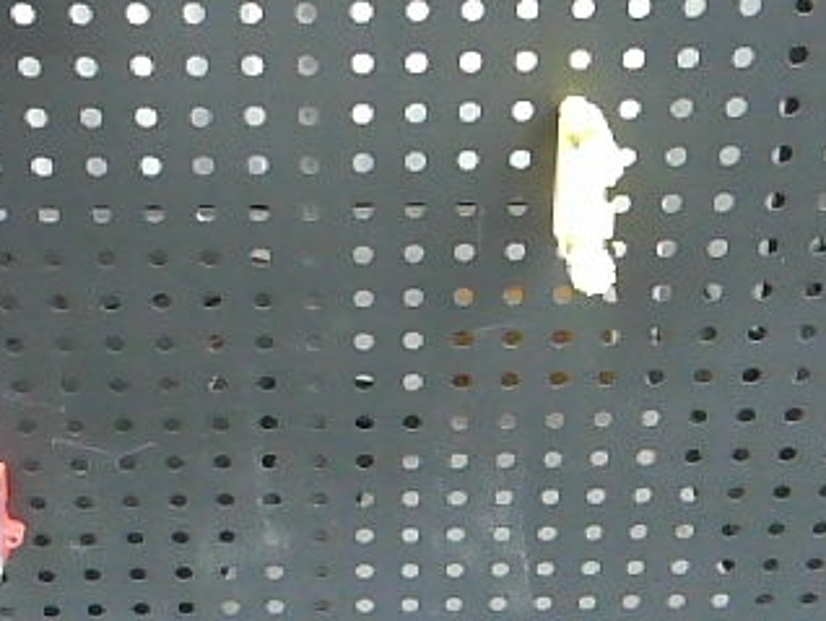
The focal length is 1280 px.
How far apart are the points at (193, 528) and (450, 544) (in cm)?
8.9
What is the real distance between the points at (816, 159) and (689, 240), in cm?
4.5
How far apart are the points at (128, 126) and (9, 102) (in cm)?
3.4
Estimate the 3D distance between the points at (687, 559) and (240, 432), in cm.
16.5
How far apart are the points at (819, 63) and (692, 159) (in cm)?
4.6
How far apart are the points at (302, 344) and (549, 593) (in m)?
0.14
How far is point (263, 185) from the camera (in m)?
0.39
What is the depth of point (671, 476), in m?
0.43
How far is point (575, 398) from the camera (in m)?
0.42
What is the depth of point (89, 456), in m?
0.43
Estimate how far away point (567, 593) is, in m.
0.46
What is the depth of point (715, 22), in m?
0.37
